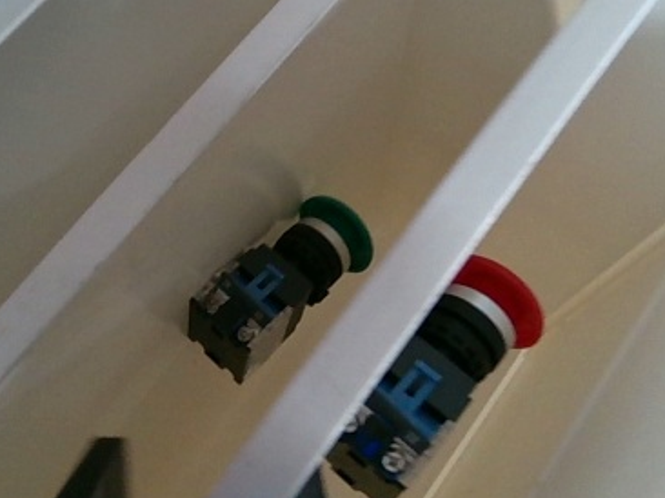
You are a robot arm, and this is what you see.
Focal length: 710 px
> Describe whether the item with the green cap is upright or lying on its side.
It is lying on its side.
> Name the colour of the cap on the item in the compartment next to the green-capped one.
Red
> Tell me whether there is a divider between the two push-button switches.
Yes, a pale divider runs between them.
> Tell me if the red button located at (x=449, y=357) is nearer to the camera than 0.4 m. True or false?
true
